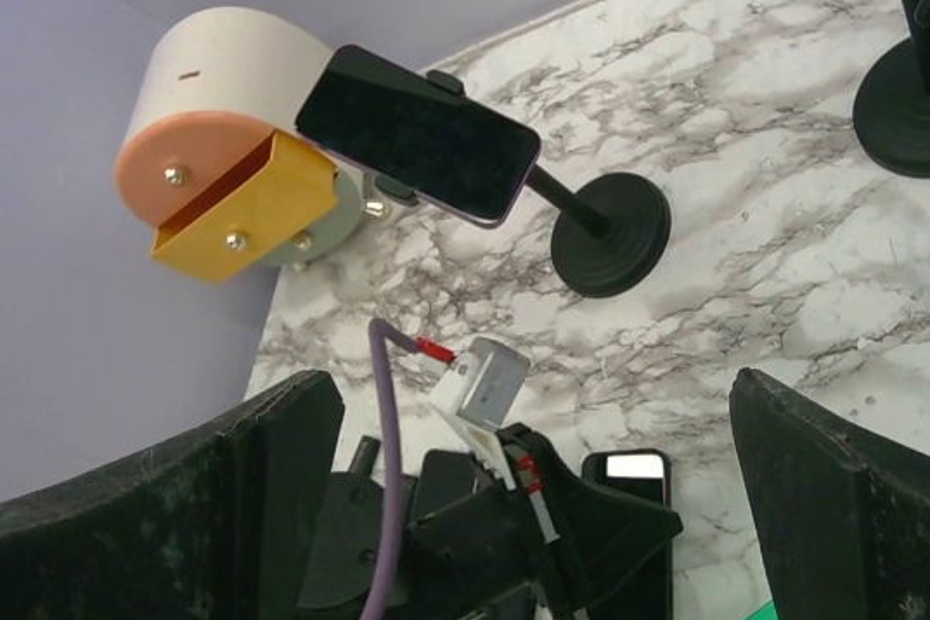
Q: Robot self-check: advance 59 cm in gripper direction; still short of the stand seen at (923, 122)? Yes or no?
A: no
Q: what's the forward distance to the phone seen at (373, 113) from the fingertips along the tool axis
Tell me briefly.
A: Approx. 28 cm.
Q: what sideways move puts the gripper in line with the phone seen at (373, 113)? Tell me briefly.
A: Roughly 11 cm left for the phone seen at (373, 113).
Q: The stand seen at (923, 122), left or right of the fingertips, and how much? Tell me briefly.
A: From here, 25 cm right.
